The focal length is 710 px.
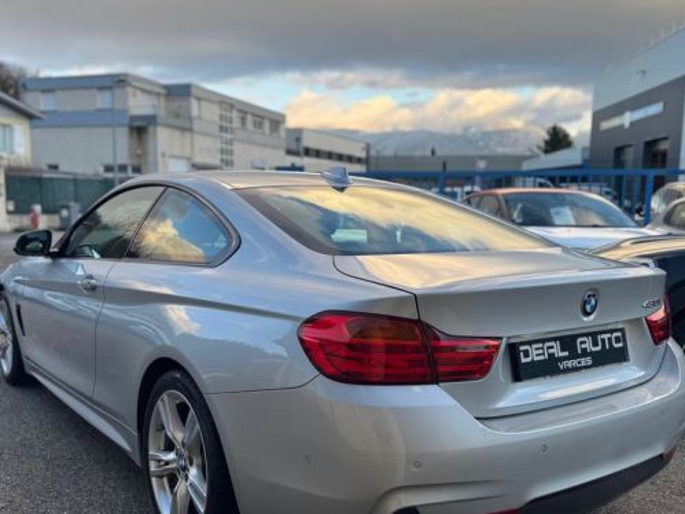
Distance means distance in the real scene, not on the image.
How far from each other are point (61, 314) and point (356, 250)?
2.06 m

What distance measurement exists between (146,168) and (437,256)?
55.5m

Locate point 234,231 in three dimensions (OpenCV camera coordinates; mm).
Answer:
(-445, -103, 2901)

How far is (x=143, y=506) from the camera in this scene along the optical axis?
3.30 metres

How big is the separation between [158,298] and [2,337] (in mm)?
3097

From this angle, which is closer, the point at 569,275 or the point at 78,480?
the point at 569,275

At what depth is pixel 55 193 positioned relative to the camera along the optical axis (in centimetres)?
2896

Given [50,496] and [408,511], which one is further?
[50,496]

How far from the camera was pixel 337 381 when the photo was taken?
2.15 meters

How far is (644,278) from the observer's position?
2755mm

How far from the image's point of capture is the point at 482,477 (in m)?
2.13

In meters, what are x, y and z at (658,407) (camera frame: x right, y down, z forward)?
(1.16, 0.55, 2.62)

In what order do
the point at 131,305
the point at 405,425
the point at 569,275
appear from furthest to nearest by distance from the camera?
1. the point at 131,305
2. the point at 569,275
3. the point at 405,425

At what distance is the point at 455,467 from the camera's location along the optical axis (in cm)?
210

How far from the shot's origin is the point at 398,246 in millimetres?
2882

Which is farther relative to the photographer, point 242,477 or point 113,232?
point 113,232

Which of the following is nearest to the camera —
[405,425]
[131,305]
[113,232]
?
[405,425]

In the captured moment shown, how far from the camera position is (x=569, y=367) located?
8.00 feet

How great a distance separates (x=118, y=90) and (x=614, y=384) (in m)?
56.2

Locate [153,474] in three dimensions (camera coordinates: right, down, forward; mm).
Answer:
(-813, 934, 2977)

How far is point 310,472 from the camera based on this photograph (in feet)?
7.21

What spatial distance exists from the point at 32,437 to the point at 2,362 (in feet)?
4.86

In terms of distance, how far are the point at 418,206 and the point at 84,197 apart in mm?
29705
